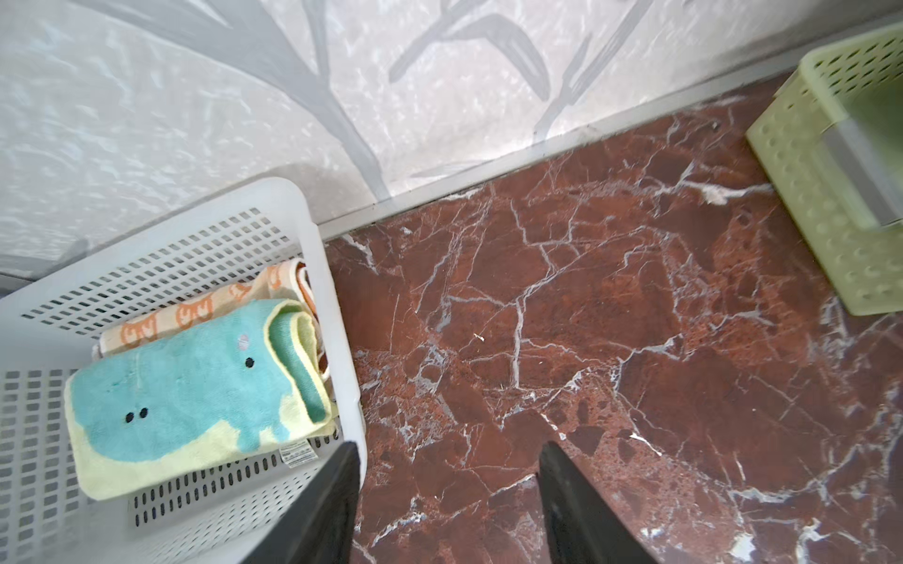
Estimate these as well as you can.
[request] A puck slides from the green basket located at (785,144) horizontally toward the left border of the image. Will it go over the image's central vertical line?
[reply] yes
[request] Which side of the frame, right or left, holds the care label located at (296,453)?
[reply] left
[request] If the green basket located at (785,144) were knocked straight sideways toward the farther of the photo's left and right edges, which edge would it head for, right or left?
[reply] left
